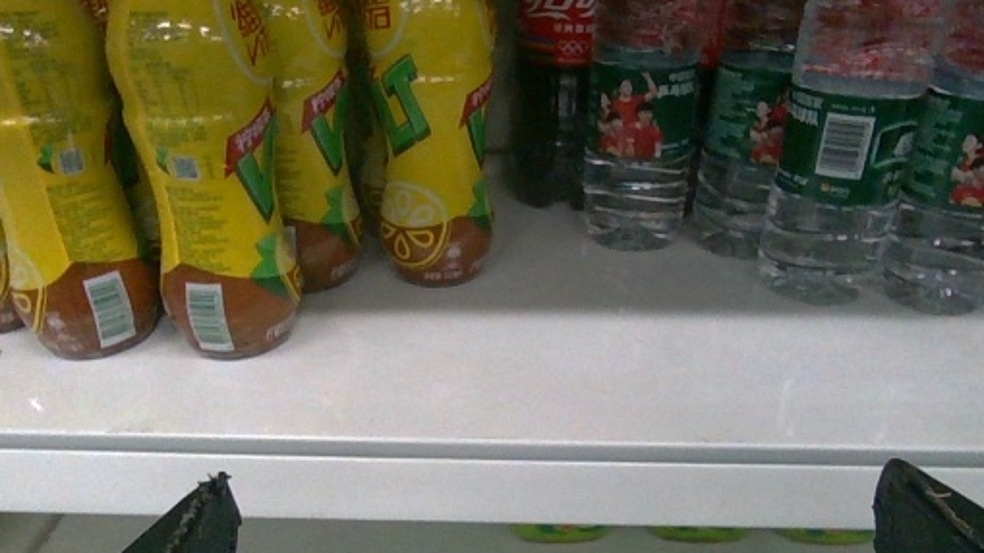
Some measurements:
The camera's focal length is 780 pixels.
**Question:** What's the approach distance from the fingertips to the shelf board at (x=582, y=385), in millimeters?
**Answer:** 234 millimeters

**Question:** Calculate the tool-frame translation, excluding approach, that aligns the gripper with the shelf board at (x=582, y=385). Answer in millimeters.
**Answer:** 42 millimeters right / 141 millimeters down

